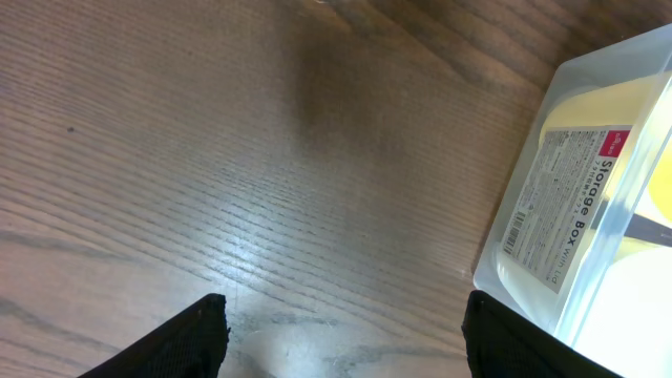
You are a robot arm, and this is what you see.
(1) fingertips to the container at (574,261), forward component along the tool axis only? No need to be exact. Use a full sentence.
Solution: The gripper's remaining advance to be level with the container is 49 millimetres.
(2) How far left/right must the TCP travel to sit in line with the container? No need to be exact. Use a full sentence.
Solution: With respect to the gripper tips, the lateral displacement of the container is 103 millimetres to the right.
